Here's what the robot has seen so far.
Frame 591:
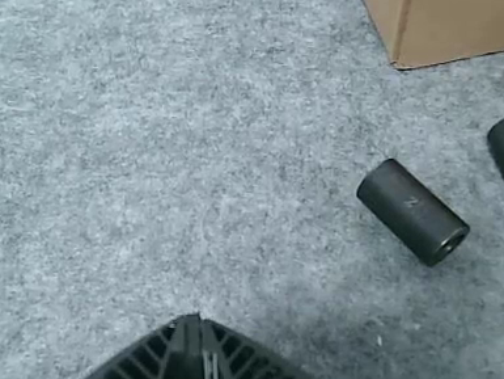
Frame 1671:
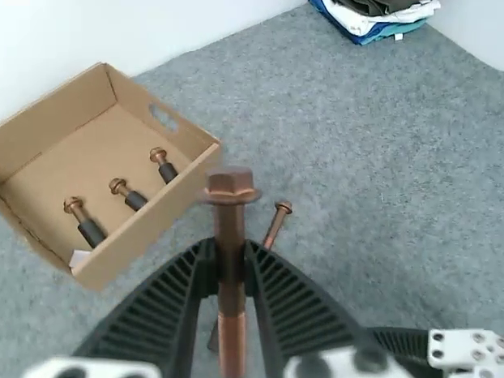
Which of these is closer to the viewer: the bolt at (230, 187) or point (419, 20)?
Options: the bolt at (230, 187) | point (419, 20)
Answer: the bolt at (230, 187)
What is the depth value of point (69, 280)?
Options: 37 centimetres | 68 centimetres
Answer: 37 centimetres
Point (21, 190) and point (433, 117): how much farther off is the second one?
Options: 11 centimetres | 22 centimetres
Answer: 11 centimetres
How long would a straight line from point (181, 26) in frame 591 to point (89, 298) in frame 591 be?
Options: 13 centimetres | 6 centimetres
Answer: 13 centimetres
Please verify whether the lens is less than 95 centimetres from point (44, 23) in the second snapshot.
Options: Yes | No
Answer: Yes
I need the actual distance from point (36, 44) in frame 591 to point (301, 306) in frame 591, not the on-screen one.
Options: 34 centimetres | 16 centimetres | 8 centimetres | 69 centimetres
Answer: 16 centimetres
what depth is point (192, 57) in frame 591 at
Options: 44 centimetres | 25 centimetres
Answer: 25 centimetres
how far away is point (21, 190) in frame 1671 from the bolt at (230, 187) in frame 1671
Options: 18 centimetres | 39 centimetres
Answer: 39 centimetres
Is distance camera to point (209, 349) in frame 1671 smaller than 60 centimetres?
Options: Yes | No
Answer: Yes
